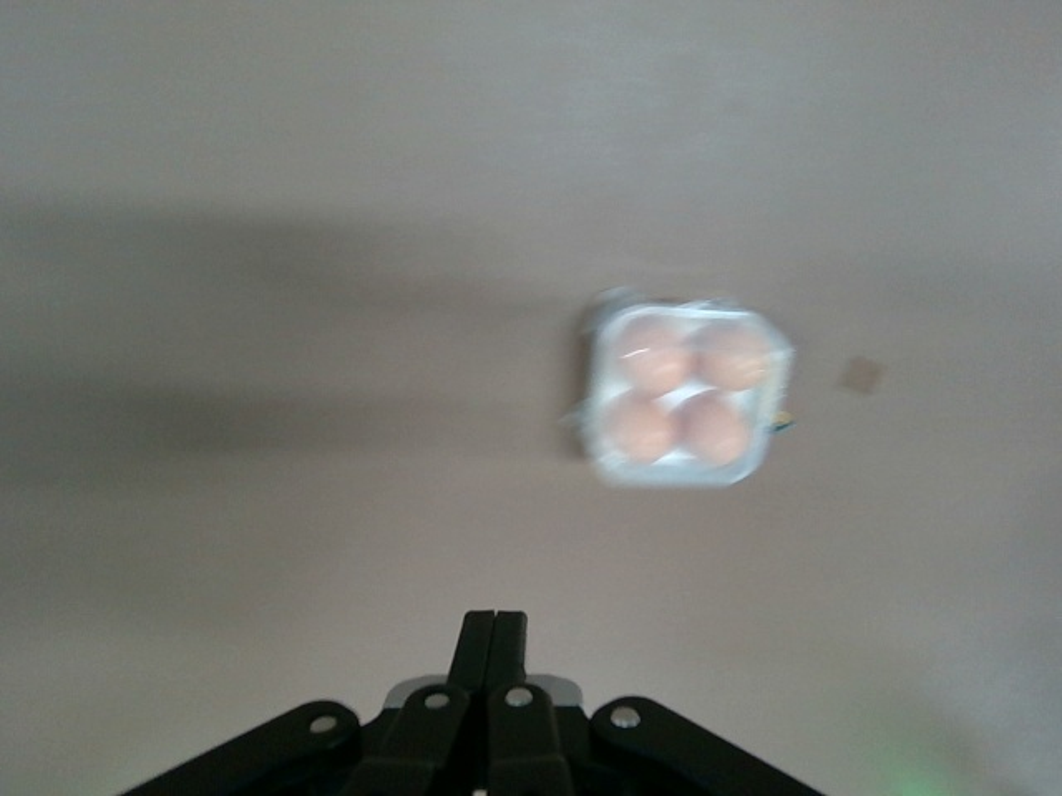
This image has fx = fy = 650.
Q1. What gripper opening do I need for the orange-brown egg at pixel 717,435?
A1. about 0.046 meters

